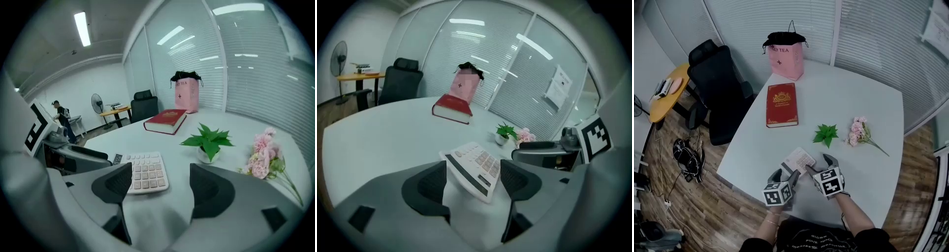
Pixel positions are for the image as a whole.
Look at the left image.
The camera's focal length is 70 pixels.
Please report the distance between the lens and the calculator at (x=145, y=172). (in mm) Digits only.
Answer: 164
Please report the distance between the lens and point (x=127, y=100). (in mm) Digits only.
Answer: 3001
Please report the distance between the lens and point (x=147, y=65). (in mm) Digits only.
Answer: 1176
